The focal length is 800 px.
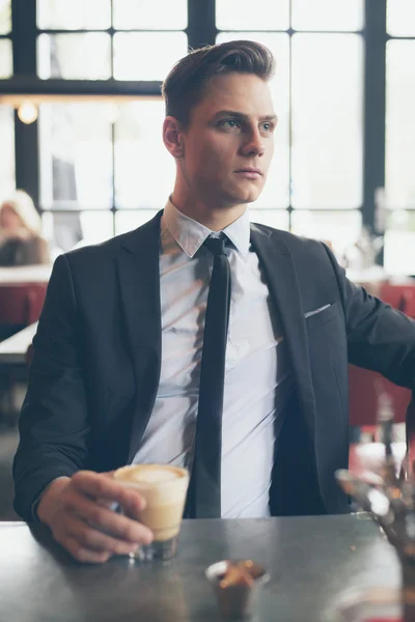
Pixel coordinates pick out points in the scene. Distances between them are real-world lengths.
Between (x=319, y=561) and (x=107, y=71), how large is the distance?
656 cm

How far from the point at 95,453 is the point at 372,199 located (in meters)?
6.02

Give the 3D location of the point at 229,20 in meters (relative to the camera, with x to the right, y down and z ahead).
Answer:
(0.20, -2.58, 7.06)

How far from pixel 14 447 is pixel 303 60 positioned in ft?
14.1

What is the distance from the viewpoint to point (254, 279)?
173 centimetres

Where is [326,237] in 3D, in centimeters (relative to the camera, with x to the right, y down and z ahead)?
(108, -66, 723)

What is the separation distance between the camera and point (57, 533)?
111 centimetres

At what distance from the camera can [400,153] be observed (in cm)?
720

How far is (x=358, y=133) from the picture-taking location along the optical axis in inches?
282

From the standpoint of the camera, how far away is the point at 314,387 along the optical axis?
1.65m

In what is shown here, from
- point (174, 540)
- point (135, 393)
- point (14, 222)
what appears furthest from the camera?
point (14, 222)

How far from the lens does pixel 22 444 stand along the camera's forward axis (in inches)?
55.6

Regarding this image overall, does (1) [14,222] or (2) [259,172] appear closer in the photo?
(2) [259,172]

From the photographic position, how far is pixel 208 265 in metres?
1.70

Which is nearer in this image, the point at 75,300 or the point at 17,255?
the point at 75,300

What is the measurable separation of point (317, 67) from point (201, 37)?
1.07 m

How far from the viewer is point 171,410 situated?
5.22 ft

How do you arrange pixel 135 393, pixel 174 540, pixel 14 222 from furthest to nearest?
pixel 14 222
pixel 135 393
pixel 174 540

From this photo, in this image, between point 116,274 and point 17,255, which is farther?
point 17,255

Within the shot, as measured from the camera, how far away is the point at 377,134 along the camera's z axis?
714cm

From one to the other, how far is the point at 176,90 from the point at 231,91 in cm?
15

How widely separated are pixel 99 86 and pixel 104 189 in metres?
1.61

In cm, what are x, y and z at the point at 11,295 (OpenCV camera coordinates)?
(-121, -9, 494)
